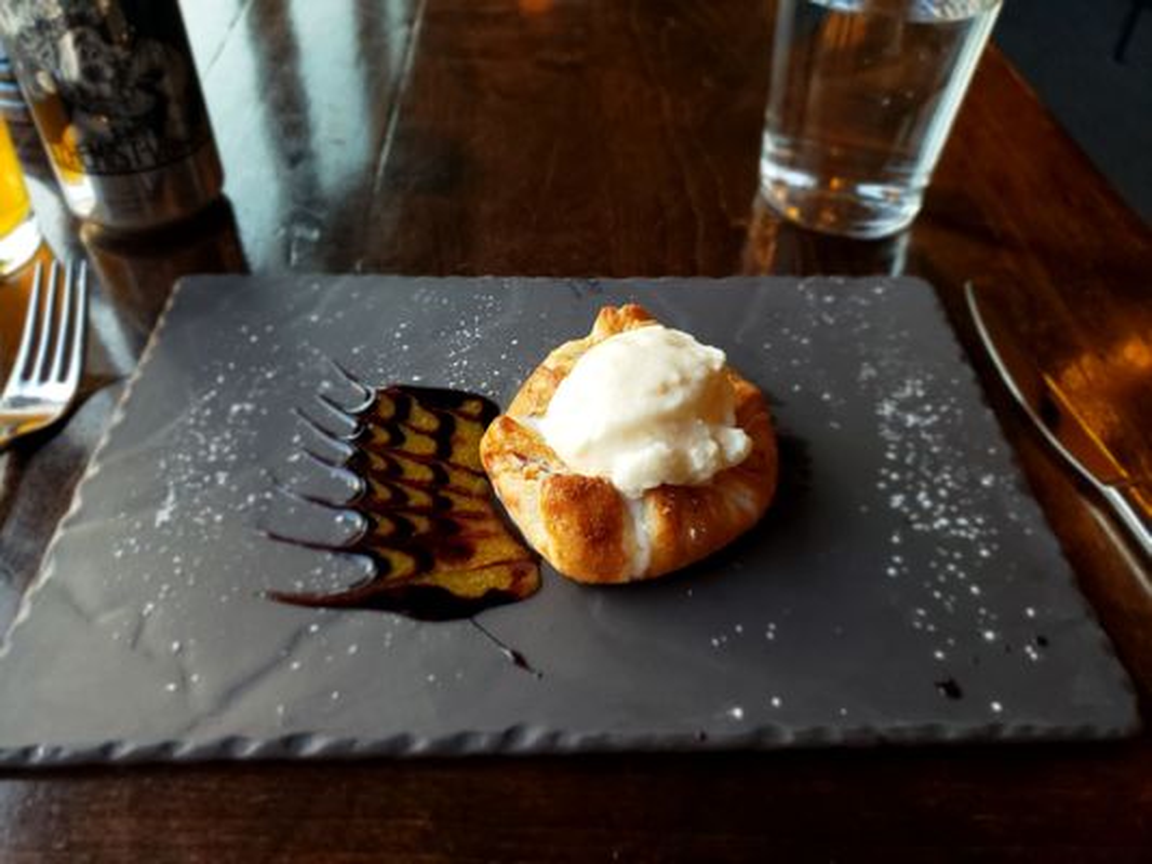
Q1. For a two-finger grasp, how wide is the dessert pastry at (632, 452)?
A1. approximately 91 mm

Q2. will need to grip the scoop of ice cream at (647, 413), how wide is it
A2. approximately 60 mm

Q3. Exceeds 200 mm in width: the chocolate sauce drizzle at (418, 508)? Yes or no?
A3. no

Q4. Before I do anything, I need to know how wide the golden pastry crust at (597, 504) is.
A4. approximately 90 mm

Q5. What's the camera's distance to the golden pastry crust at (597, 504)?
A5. approximately 432 mm

